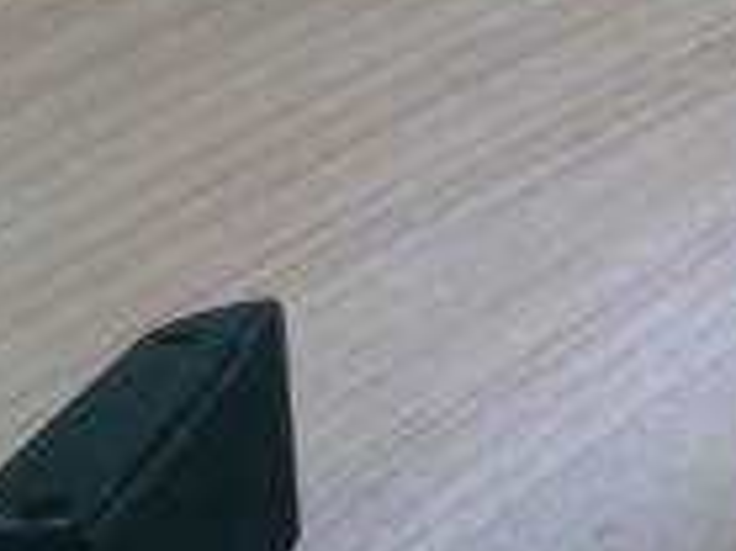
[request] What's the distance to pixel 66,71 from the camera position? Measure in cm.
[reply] Approx. 20 cm
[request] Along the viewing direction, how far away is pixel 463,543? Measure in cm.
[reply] Approx. 14 cm
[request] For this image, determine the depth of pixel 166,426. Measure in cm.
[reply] Approx. 8 cm
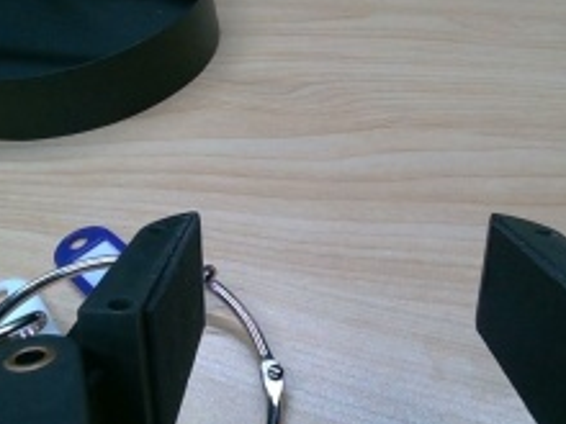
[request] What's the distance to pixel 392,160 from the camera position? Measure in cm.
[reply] Approx. 21 cm
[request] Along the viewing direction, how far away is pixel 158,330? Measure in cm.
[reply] Approx. 7 cm
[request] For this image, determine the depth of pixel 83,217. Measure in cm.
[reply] Approx. 21 cm
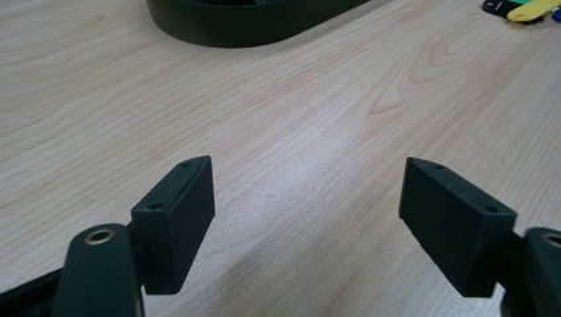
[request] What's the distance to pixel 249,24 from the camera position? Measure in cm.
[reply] Approx. 20 cm
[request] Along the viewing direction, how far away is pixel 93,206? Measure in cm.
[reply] Approx. 13 cm
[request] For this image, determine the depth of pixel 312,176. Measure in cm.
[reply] Approx. 15 cm
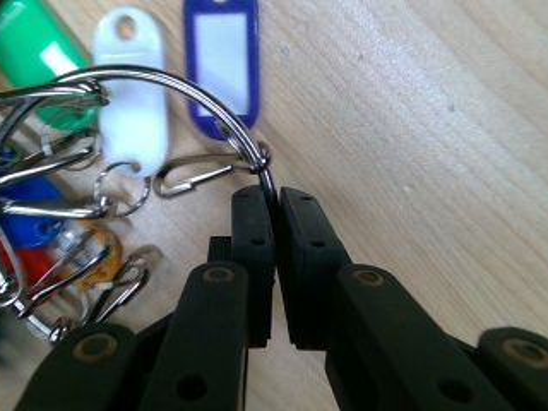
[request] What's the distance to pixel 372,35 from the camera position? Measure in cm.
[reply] Approx. 11 cm
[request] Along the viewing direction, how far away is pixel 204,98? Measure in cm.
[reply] Approx. 8 cm
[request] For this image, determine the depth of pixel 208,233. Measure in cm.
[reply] Approx. 12 cm
